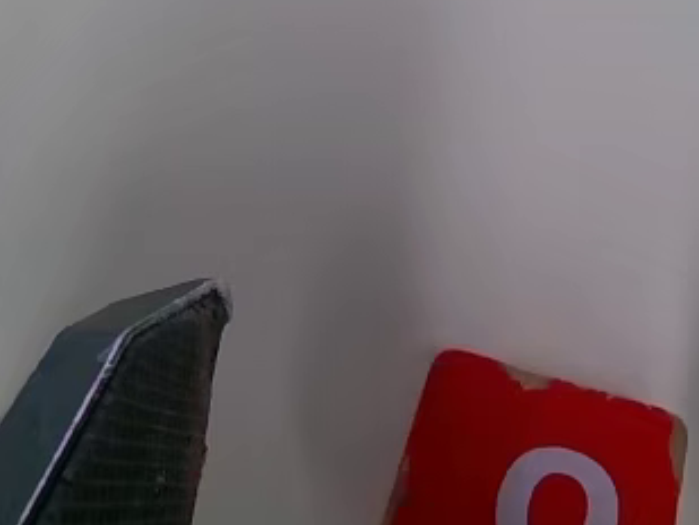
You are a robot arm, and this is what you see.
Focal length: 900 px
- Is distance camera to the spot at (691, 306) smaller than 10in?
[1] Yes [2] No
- [1] Yes
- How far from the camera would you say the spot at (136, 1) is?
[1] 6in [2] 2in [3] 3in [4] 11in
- [1] 6in
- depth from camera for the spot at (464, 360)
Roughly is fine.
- 4in
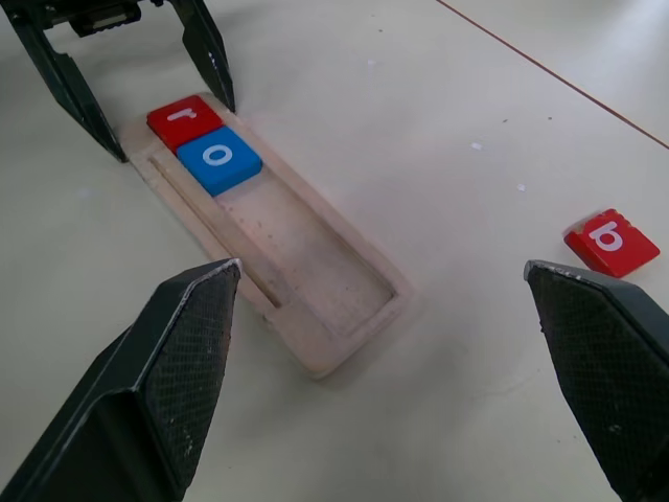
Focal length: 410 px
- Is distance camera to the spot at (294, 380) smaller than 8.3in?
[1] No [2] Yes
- [2] Yes
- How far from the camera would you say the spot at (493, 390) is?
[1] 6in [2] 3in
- [1] 6in
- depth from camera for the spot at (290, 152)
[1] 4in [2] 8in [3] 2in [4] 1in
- [2] 8in
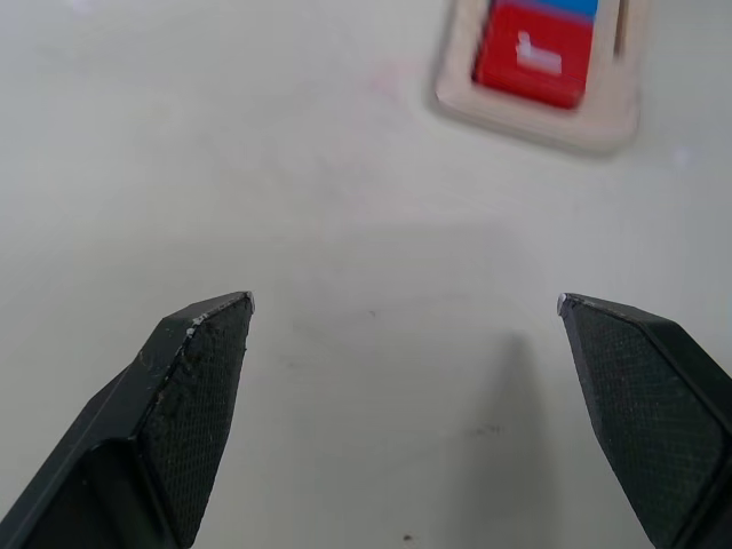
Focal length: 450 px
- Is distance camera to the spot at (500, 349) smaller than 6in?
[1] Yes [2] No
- [1] Yes
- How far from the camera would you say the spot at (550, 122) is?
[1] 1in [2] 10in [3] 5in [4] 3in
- [3] 5in
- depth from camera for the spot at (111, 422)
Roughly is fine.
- 2in
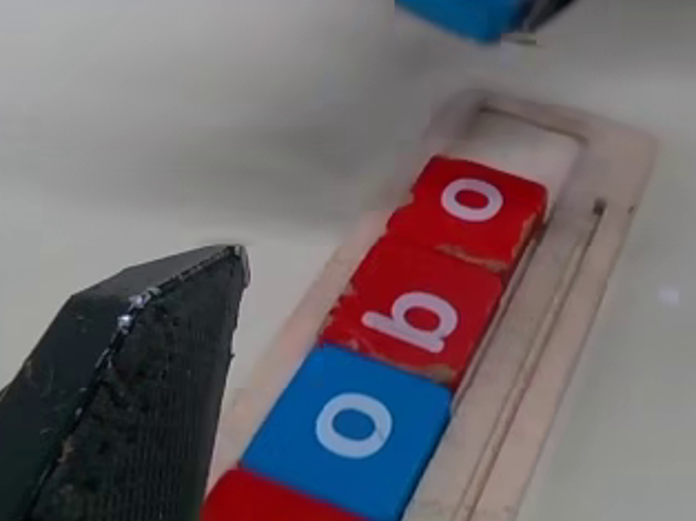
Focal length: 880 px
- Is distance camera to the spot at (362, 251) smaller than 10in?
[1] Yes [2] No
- [1] Yes
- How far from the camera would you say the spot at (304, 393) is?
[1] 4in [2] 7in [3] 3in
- [2] 7in
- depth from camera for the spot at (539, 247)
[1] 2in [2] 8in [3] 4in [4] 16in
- [2] 8in
